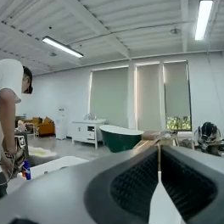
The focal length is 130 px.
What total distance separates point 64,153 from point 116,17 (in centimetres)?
342.6

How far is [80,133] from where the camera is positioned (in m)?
4.267

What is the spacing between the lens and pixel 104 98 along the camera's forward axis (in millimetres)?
4443

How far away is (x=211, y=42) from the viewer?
89.33 inches

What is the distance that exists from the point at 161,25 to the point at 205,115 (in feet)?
8.427

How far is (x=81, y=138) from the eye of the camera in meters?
4.241

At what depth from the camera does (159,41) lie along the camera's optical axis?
2.755 m

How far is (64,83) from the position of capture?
5.257m

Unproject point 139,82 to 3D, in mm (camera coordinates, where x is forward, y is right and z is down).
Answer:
(3800, 815, -890)

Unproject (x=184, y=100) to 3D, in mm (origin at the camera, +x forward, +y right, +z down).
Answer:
(3152, 1984, -270)

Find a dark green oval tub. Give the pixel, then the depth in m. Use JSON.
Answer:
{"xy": [121, 136], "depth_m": 3.253}

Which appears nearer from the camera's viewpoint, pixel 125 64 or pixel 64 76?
pixel 125 64

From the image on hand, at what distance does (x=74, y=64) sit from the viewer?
469.5 centimetres

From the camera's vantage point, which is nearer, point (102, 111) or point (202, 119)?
point (202, 119)

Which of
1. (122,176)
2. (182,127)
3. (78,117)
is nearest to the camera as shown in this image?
(122,176)

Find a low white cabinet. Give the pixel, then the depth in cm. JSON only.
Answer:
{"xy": [87, 130], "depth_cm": 412.5}

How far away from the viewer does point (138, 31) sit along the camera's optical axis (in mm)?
2478

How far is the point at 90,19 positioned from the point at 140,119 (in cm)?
290.6

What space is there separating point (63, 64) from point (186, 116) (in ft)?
15.389
